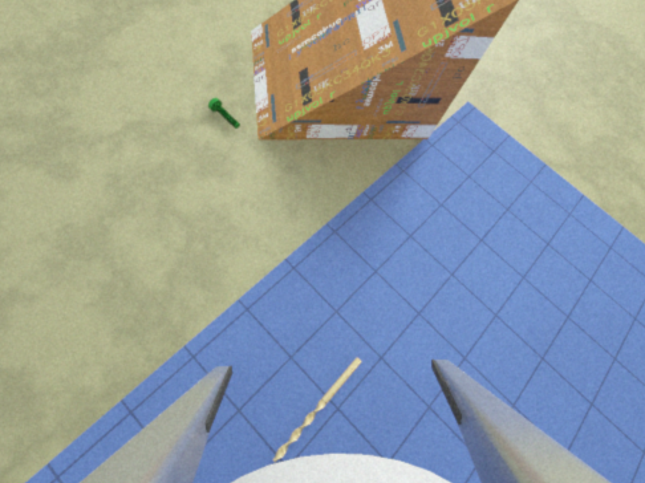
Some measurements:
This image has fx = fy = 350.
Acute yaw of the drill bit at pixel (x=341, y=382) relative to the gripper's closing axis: 45°
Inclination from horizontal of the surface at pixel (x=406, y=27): 40°
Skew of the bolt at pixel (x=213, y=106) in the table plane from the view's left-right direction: 44°
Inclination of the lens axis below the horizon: 66°
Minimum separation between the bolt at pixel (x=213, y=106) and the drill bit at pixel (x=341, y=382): 16.7 centimeters
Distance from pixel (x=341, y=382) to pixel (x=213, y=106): 19.5 centimeters
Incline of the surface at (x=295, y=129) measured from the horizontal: 90°
